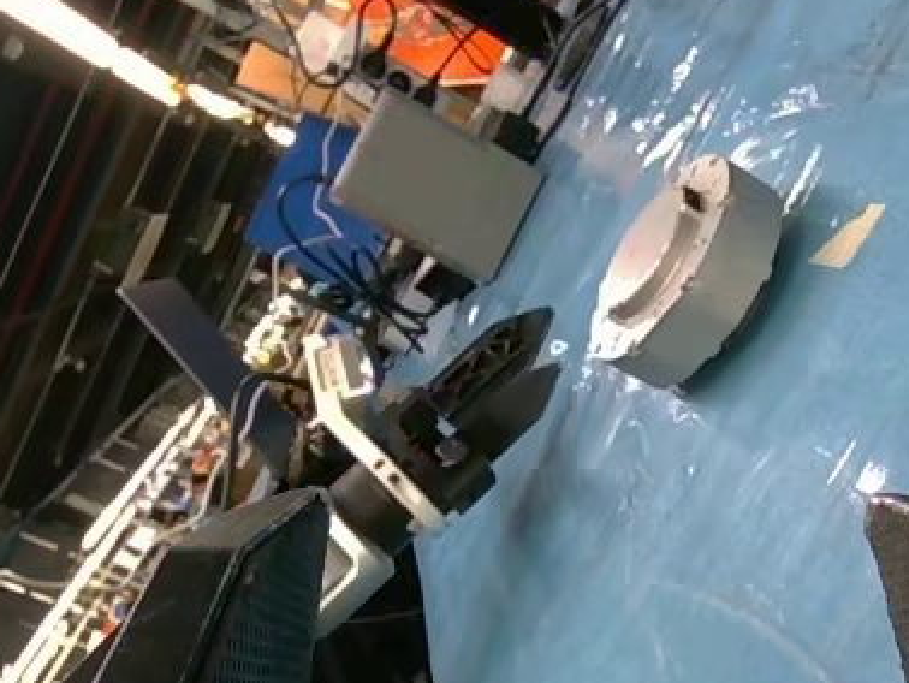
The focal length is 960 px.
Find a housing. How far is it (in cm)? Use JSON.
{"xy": [696, 265], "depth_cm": 32.8}
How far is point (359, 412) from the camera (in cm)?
45.7
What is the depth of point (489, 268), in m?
0.896
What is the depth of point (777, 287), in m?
0.336
